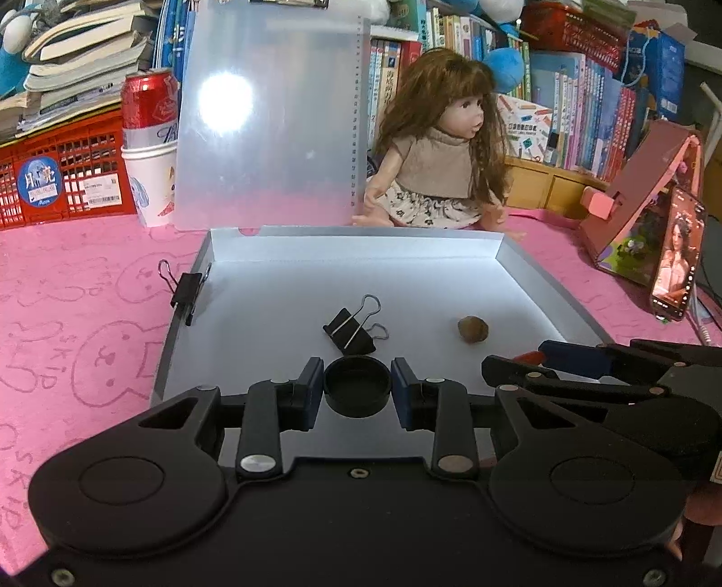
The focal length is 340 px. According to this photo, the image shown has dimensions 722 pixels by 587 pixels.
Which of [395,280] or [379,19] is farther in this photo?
[379,19]

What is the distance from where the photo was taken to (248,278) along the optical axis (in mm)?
264

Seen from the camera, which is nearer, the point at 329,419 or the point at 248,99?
the point at 329,419

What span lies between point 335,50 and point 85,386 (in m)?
0.42

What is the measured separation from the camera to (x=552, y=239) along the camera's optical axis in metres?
0.44

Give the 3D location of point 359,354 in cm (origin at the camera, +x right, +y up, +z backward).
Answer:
(0.0, -4.4, -21.0)

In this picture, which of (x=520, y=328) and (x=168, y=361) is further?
(x=520, y=328)

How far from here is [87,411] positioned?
0.14 m

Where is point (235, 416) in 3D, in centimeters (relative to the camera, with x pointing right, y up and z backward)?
(-3.6, -3.9, -8.9)

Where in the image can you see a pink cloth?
(68, 289)

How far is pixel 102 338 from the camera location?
0.630 ft

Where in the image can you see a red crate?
(59, 181)

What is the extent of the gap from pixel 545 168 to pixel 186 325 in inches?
21.61

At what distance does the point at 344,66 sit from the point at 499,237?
273 mm

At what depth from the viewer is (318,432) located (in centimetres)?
16.5

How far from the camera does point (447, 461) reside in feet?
0.20

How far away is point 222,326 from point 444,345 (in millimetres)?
155

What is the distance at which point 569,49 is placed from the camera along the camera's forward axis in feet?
1.32

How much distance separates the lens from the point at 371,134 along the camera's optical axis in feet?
1.28
